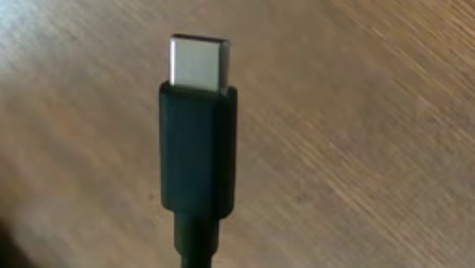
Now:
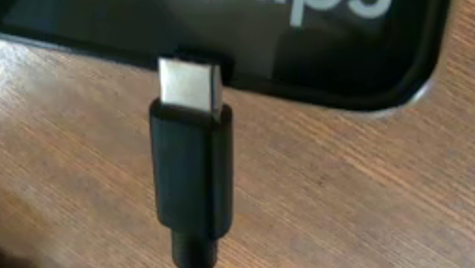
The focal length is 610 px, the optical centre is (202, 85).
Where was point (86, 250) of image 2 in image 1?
[63, 221]
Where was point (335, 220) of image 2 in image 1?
[305, 236]
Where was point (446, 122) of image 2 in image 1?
[423, 166]
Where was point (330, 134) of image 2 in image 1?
[316, 155]
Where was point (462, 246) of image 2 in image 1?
out of view
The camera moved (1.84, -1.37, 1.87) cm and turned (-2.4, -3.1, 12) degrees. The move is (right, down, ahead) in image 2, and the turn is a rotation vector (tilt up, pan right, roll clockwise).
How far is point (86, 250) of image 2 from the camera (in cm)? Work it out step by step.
Match in image 1: (63, 221)
Lens distortion: small
With the camera's turn undone = (63, 221) rotated by (2.4, 3.1, -12) degrees = (126, 215)
Parallax in x = 126 - 86 = 40 px
Pixels from centre = 126 - 202 = -76 px
Depth = (focal length · move right - pixels from centre · move ahead) / parallax = (610 · 1.84 - (-76) · 1.87) / 40 = (1122.4 - (-142.12)) / 40 = 1264.52 / 40 = 31.6 cm
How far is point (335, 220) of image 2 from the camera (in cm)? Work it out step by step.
Match in image 1: (305, 236)
Lens distortion: small
With the camera's turn undone = (305, 236) rotated by (2.4, 3.1, -12) degrees = (365, 183)
Parallax in y = 183 - 220 = -37 px
Pixels from centre = 183 - 85 = 98 px
Depth = (focal length · move down - pixels from centre · move ahead) / parallax = (610 · (-1.37) - 98 · 1.87) / (-37) = (-835.7 - 183.26) / (-37) = -1018.96 / (-37) = 27.5 cm
